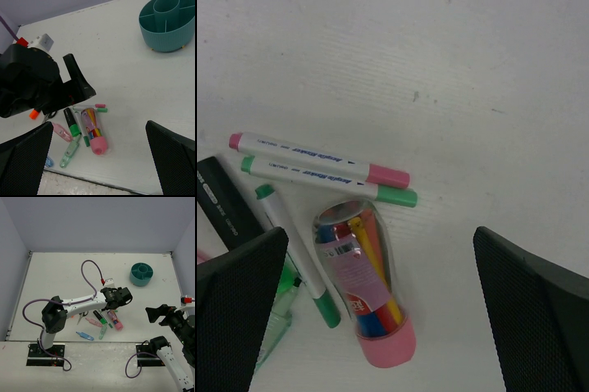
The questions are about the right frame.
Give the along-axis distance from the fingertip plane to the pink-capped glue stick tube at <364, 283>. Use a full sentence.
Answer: Ignoring sideways offset, the pink-capped glue stick tube at <364, 283> is ahead of the fingertips along the approach axis by 16mm.
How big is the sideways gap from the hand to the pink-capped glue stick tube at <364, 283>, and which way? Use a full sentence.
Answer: Seen from the wrist camera, the pink-capped glue stick tube at <364, 283> is offset from the fingertips by 11mm left.
